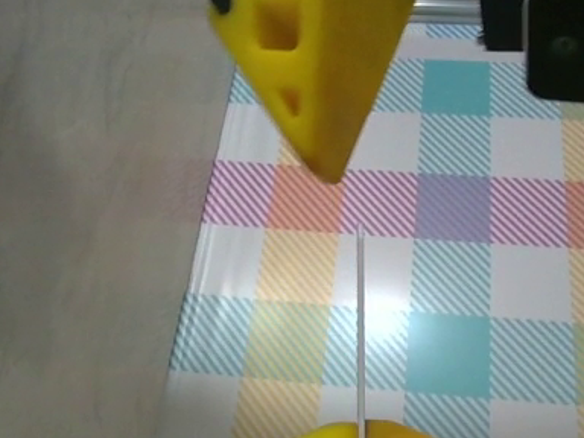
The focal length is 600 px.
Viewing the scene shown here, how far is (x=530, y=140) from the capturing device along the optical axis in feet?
2.38

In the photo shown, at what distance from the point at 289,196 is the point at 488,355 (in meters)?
0.30

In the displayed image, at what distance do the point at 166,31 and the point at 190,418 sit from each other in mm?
394

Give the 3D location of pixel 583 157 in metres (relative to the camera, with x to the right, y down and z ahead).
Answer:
(0.359, -0.077, 0.706)

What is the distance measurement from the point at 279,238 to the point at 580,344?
35.6cm

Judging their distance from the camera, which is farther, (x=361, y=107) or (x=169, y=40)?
(x=169, y=40)

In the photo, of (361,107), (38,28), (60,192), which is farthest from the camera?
(60,192)

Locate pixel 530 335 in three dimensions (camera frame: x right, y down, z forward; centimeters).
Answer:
(25.7, 12.6, 62.0)

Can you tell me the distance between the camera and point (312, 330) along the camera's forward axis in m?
0.66

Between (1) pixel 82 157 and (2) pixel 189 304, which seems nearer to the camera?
(1) pixel 82 157

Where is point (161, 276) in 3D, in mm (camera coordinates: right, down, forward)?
(-131, 58, 625)

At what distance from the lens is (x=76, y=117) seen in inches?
17.83

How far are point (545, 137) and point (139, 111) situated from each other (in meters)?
0.48

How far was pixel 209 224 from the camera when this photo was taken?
2.398 ft

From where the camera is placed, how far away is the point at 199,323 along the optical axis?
2.222ft

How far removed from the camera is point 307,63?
0.11 metres

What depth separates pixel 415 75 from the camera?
2.599ft

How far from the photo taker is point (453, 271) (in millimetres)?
664

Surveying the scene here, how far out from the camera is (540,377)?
59.9 cm

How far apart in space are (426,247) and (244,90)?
1.073ft

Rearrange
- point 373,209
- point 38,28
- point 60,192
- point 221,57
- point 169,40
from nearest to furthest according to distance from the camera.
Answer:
1. point 38,28
2. point 60,192
3. point 169,40
4. point 373,209
5. point 221,57

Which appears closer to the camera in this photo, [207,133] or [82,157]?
[82,157]

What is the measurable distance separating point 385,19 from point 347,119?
27 millimetres
